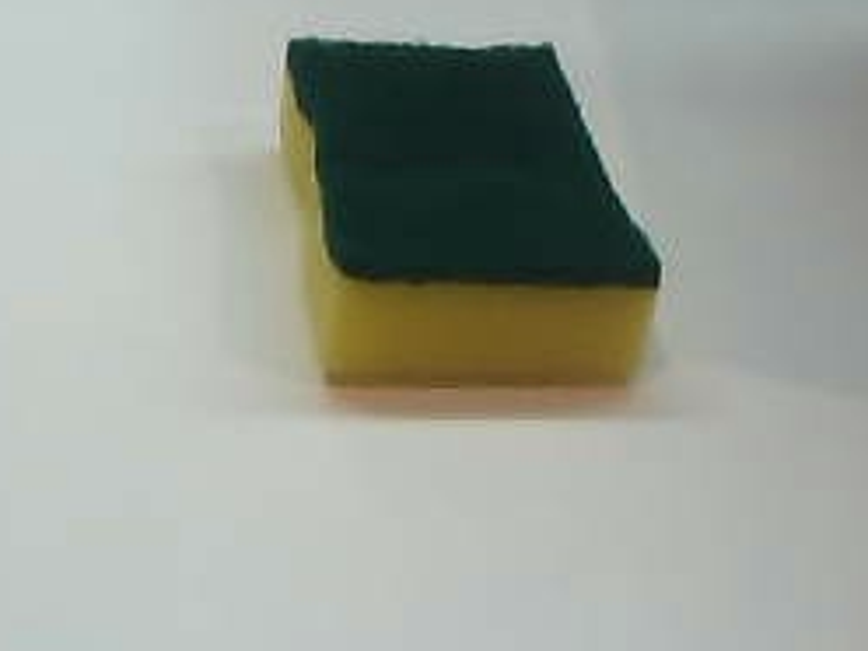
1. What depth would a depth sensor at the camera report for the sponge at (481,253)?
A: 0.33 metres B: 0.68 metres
A
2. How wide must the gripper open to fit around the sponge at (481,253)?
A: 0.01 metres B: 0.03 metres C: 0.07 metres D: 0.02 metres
C
